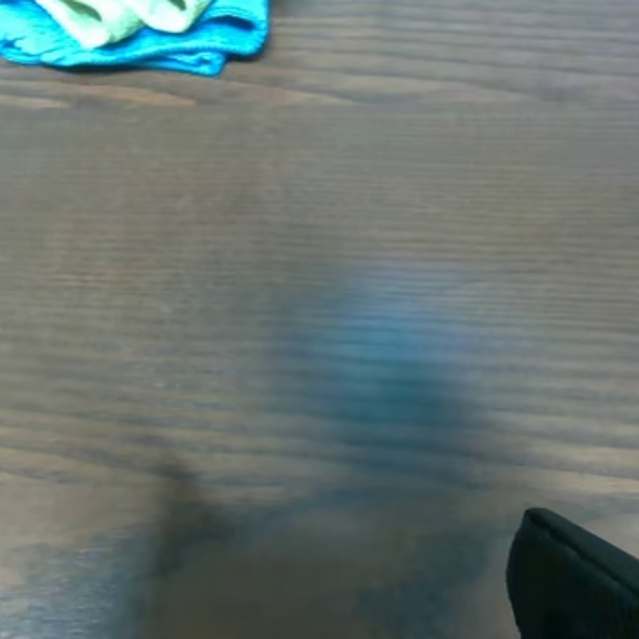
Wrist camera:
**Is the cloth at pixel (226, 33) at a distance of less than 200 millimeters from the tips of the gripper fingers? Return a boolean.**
false

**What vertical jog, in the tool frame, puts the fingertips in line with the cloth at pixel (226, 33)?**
75 millimeters up

